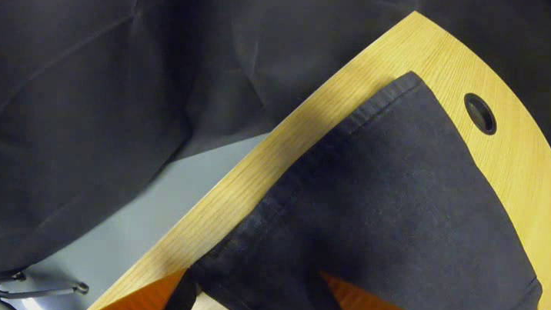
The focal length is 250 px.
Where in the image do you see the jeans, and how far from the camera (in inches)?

(x=401, y=202), 5.7 in

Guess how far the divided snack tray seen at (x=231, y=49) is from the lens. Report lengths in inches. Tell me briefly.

I can't spot any divided snack tray.

